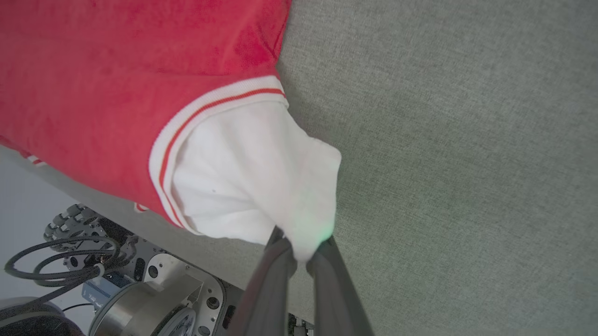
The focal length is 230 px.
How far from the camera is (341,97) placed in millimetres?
143

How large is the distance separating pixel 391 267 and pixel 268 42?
16.5cm

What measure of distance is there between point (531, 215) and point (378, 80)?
0.12m

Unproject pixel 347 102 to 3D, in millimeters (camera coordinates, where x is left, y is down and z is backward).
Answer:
(-31, -40, -143)

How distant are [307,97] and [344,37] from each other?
41 mm

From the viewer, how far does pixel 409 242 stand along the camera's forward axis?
15.2 cm

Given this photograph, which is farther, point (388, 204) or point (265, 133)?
point (388, 204)

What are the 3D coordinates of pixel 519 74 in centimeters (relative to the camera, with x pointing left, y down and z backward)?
(-12.6, -5.3, -12.5)

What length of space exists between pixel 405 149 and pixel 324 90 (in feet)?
0.20

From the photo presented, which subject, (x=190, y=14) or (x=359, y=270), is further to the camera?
(x=359, y=270)

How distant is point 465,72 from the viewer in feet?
0.43

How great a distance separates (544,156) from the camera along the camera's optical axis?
0.13 m

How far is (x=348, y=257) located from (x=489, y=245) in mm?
88

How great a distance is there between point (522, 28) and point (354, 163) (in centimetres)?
12.1

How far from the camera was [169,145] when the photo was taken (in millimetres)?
106

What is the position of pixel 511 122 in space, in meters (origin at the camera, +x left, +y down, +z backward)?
(-0.123, -0.026, -0.129)

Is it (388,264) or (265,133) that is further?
(388,264)

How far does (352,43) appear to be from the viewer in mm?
137

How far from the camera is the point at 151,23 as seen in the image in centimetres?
13.5

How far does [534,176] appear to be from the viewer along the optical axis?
0.426 feet

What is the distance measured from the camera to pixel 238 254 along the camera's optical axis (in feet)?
0.63
